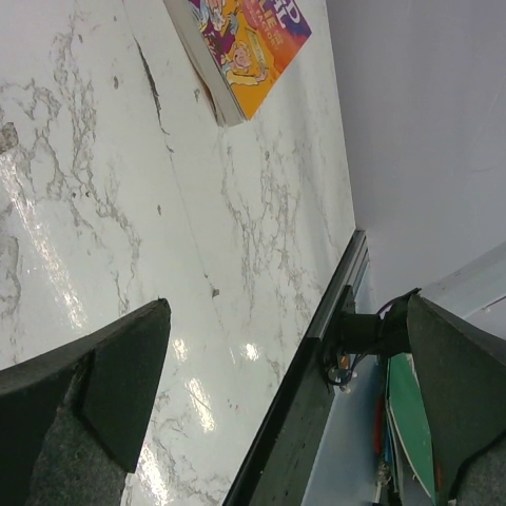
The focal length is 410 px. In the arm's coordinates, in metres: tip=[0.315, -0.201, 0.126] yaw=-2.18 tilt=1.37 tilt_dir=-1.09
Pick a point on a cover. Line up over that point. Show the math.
Cover: pixel (254, 37)
Spot straight below the gripper: (57, 312)
Gap right in the image ≈ 0.140 m
Gap up in the image ≈ 0.238 m
Image right, in the arm's axes = (cos(yaw), sin(yaw)) = (cos(-2.18), sin(-2.18)) = (-0.572, -0.820)
Image up, in the arm's axes = (-sin(yaw), cos(yaw)) = (0.820, -0.572)
Move = gap right × image right + gap up × image up = 0.140 × (-0.572, -0.820) + 0.238 × (0.820, -0.572) = (0.115, -0.251) m
Target = tip + move = (0.315, -0.201) + (0.115, -0.251) = (0.430, -0.452) m
Distance to move = √(0.115² + (-0.251)²) = 0.276 m
Already lined up (within 0.02 m)? 0.276 ≥ 0.02, so no
